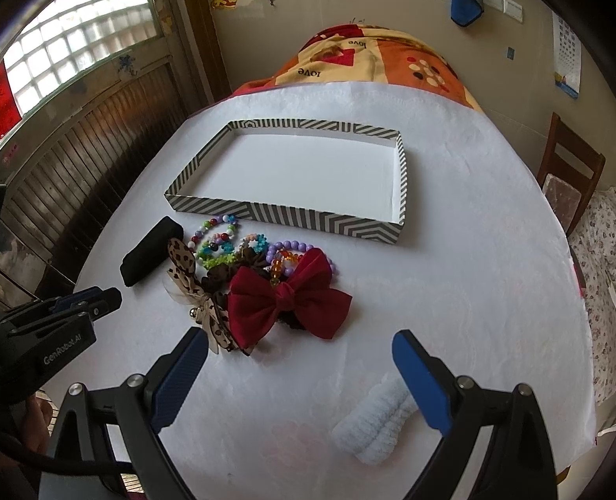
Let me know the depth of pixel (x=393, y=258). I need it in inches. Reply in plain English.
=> Pixel (x=393, y=258) sits 10 in from the camera.
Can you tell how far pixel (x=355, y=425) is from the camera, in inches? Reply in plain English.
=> From the lens, pixel (x=355, y=425) is about 5 in away.
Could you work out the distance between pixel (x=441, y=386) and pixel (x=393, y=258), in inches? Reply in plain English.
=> A string stretched from pixel (x=441, y=386) to pixel (x=393, y=258) would measure 8 in.
